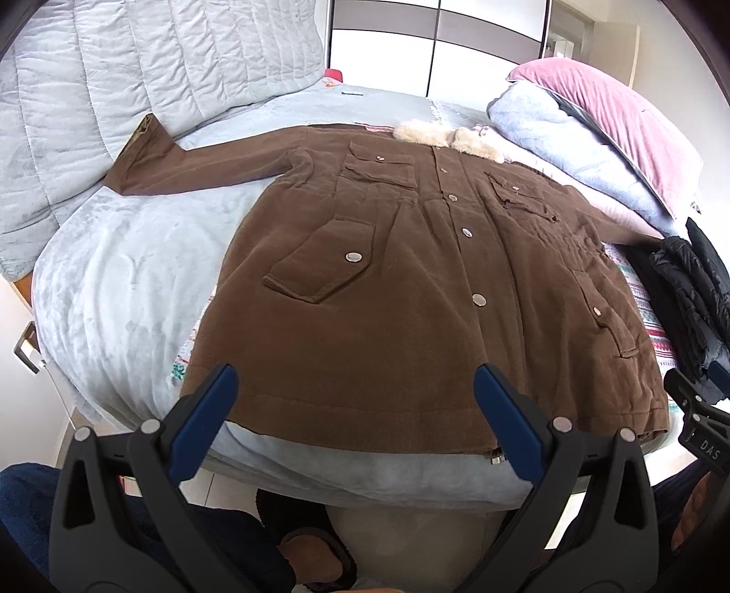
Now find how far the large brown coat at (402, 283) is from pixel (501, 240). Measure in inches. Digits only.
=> 6.4
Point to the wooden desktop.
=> Not visible
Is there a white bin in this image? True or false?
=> False
